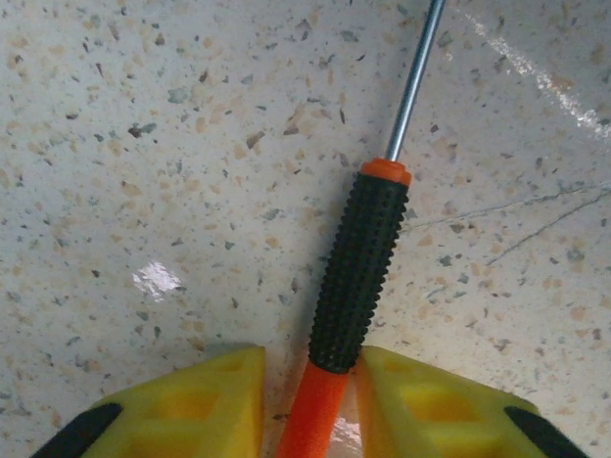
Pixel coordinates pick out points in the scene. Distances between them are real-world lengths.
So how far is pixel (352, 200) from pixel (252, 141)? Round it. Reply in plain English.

They're about 3 cm apart.

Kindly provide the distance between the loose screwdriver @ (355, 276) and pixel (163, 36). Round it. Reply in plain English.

Straight line: 7 cm.

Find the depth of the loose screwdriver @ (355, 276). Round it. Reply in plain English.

8 cm, roughly.

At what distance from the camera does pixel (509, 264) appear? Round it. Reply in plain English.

About 9 cm from the camera.

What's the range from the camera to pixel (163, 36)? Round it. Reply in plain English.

About 8 cm from the camera.

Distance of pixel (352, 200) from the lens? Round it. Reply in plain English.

I'd say 8 cm.

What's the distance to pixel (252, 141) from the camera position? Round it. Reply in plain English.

The camera is 9 cm from pixel (252, 141).

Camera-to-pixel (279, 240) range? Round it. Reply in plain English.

Pixel (279, 240) sits about 9 cm away.

